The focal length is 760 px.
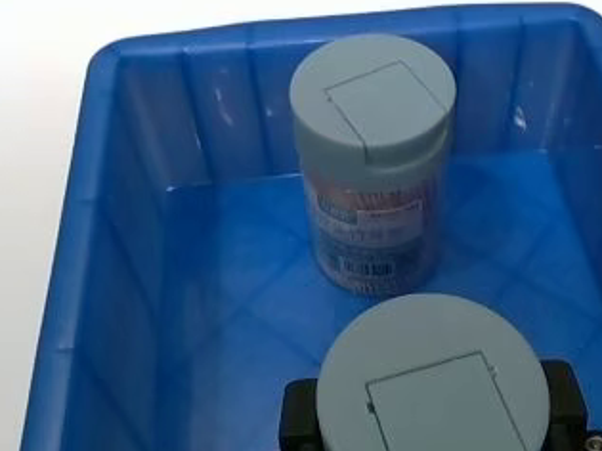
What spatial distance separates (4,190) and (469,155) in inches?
7.36

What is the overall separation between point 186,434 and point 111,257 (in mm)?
63

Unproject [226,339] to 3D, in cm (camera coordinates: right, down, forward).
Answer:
(-2.4, 3.7, 26.1)

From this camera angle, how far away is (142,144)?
0.267 meters

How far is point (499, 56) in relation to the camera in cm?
26.1

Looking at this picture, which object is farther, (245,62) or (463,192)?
(463,192)

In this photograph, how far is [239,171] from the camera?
29.6 centimetres

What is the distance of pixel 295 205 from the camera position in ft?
0.953

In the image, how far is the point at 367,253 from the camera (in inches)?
9.51

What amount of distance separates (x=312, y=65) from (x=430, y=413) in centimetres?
10.7

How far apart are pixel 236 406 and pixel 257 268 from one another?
5.1 centimetres

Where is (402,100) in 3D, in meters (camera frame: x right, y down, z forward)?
(0.029, -0.035, 0.209)

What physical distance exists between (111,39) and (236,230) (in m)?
0.144

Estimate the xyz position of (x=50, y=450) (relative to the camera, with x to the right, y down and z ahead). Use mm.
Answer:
(-52, 46, 170)

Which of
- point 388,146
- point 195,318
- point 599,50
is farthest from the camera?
point 195,318

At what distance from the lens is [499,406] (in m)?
0.160

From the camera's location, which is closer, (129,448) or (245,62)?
(129,448)

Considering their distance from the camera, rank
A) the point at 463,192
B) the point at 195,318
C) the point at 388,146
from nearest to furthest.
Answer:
1. the point at 388,146
2. the point at 195,318
3. the point at 463,192

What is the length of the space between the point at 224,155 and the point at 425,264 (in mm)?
88

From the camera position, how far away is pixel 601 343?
246 millimetres

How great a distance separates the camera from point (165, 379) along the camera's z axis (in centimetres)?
25.4

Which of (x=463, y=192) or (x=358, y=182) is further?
(x=463, y=192)

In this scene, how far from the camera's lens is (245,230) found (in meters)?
0.286
